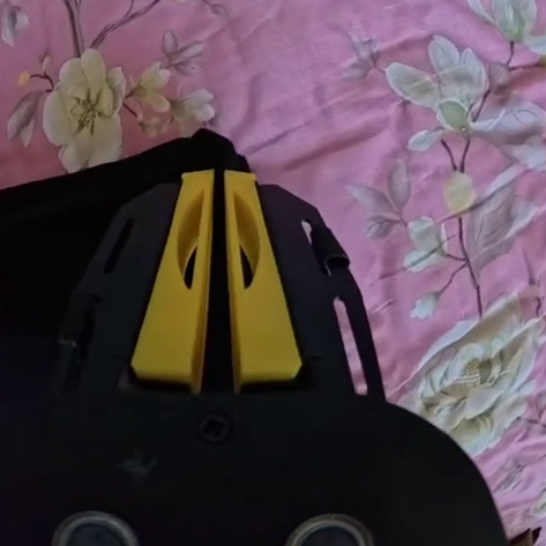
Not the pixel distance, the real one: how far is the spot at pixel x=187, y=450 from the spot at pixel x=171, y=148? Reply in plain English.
That's roughly 18 cm.
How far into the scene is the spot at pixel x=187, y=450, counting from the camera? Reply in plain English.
Estimated at 5 cm.
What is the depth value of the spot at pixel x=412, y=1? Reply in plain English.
That's 19 cm.
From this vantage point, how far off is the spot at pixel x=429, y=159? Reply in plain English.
22 cm from the camera.
